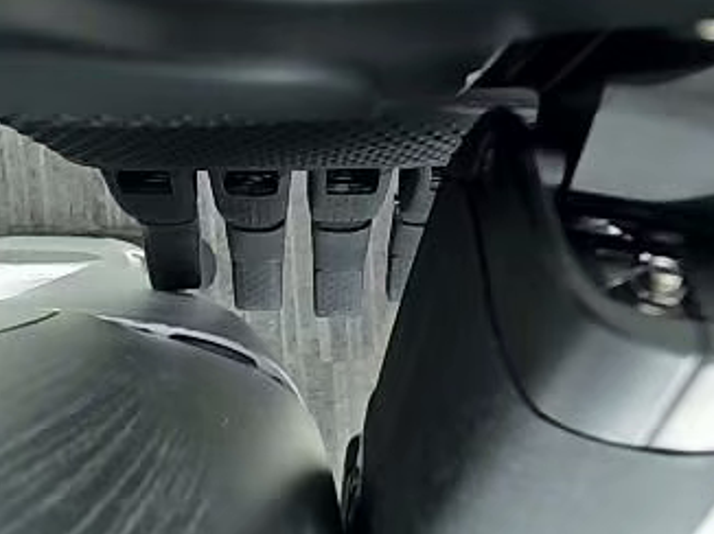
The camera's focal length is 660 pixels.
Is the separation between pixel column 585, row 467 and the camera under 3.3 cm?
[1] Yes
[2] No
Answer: 2
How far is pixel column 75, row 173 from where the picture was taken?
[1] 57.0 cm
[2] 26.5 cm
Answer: 1
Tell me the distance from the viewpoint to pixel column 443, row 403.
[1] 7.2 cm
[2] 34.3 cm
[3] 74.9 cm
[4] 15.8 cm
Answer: 1
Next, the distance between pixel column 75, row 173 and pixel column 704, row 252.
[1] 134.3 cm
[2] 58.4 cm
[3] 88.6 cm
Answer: 2
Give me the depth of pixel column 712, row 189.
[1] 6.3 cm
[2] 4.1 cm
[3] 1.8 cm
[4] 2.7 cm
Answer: 1
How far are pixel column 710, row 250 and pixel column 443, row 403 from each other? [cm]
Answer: 3.0 cm
